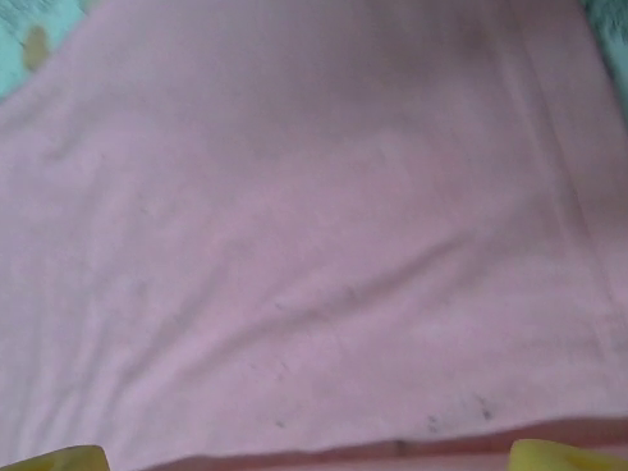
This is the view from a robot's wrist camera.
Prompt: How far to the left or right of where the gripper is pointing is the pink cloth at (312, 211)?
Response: Roughly 0.3 cm to the right.

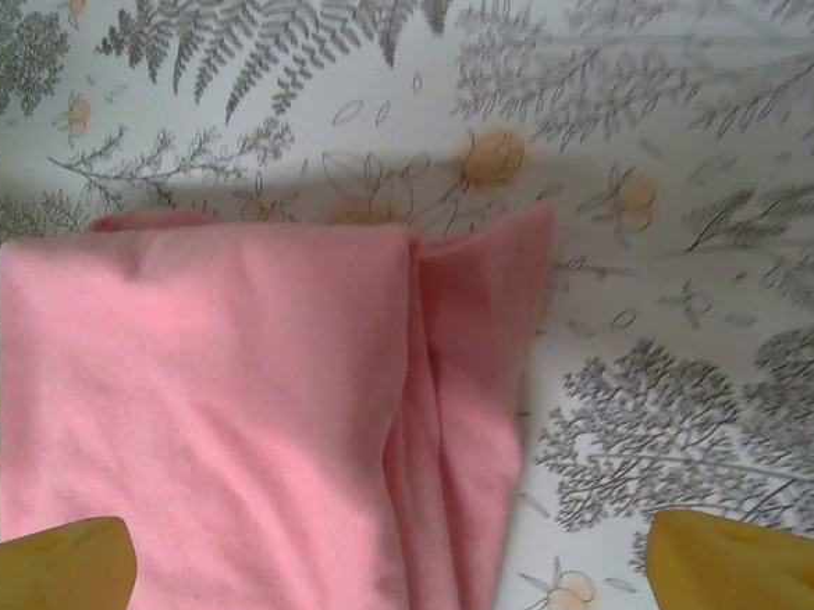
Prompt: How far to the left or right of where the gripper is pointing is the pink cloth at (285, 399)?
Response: Roughly 2.6 cm to the left.

